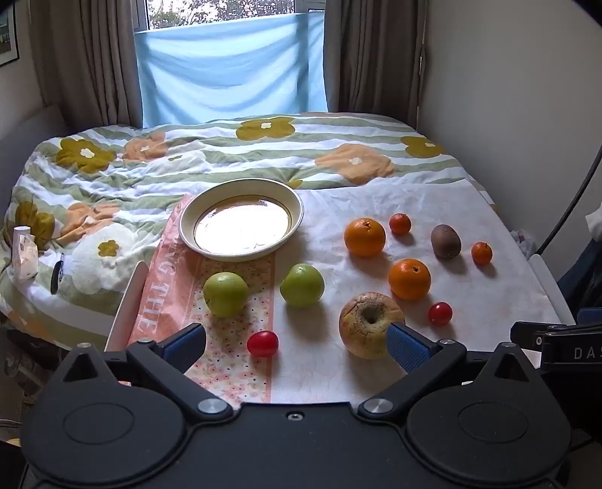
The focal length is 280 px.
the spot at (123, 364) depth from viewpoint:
8cm.
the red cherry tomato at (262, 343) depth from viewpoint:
29cm.
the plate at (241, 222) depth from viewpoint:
46cm.
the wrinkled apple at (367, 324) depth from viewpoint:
27cm.
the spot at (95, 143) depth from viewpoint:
106cm.
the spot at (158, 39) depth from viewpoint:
113cm.
